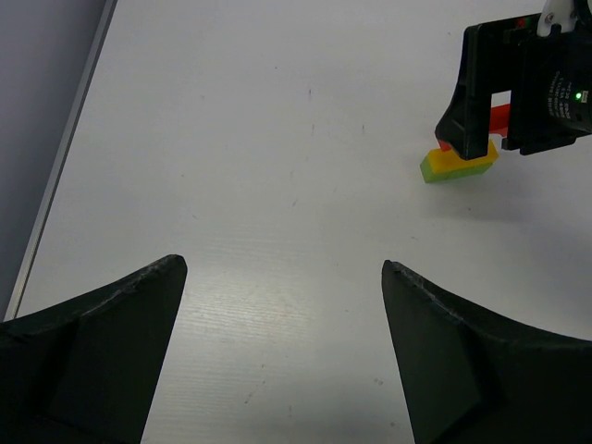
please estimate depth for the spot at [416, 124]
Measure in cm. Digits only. 46
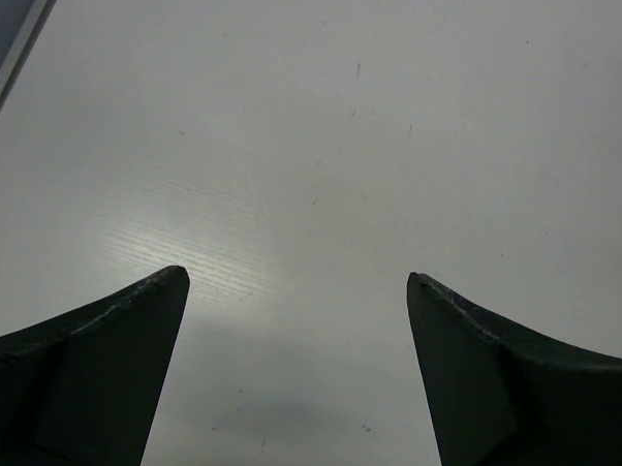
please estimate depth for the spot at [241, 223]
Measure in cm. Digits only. 37
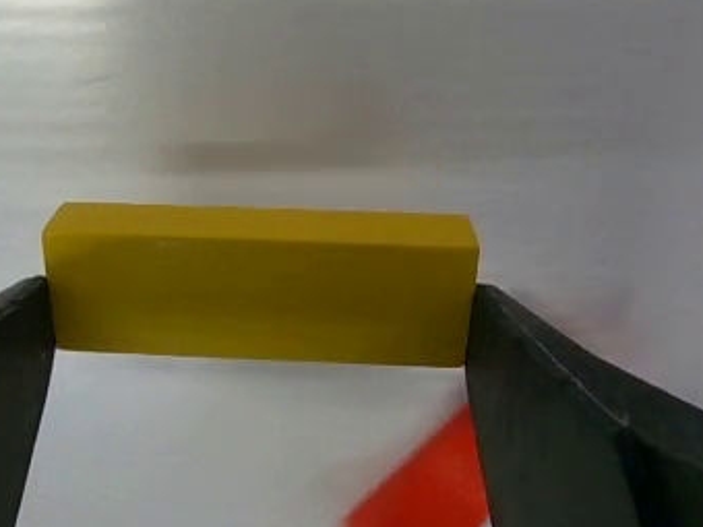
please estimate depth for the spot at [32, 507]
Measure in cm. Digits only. 21
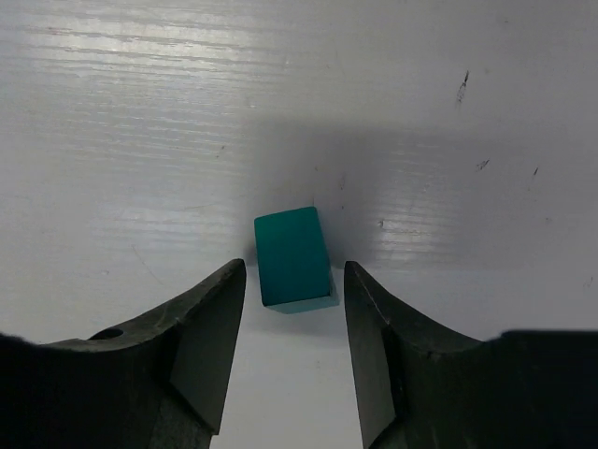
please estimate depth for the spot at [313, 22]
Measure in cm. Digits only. 12
